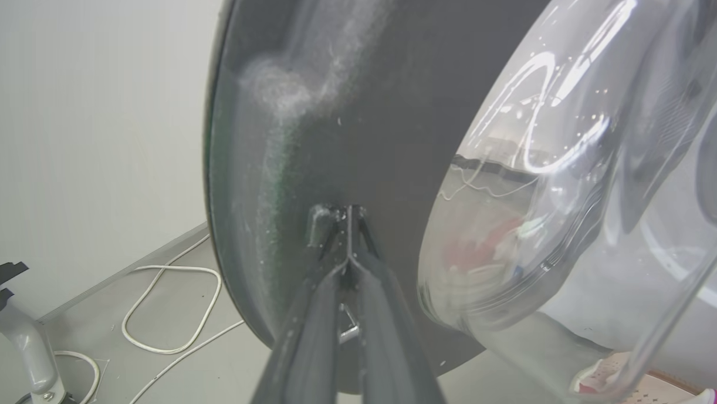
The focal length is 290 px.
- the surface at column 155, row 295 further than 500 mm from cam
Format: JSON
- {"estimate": true}
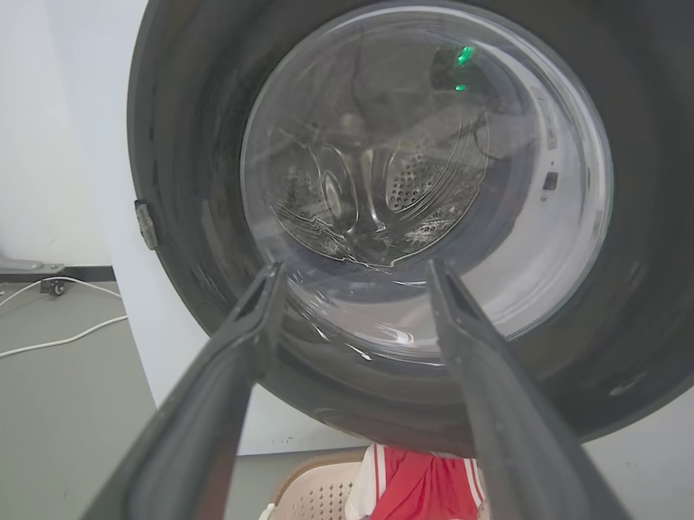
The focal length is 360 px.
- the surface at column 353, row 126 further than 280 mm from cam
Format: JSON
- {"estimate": true}
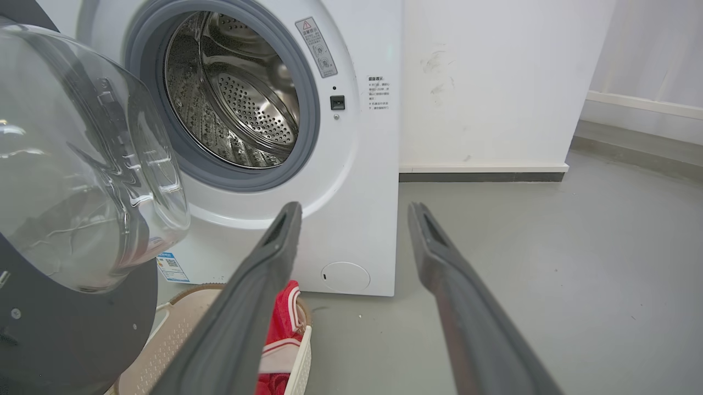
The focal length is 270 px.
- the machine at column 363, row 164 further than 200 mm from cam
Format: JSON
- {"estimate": true}
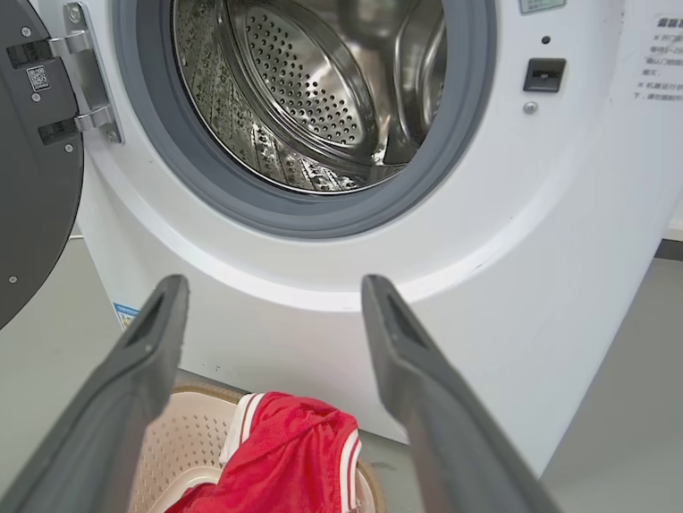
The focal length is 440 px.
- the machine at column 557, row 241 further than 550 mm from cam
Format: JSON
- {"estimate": false}
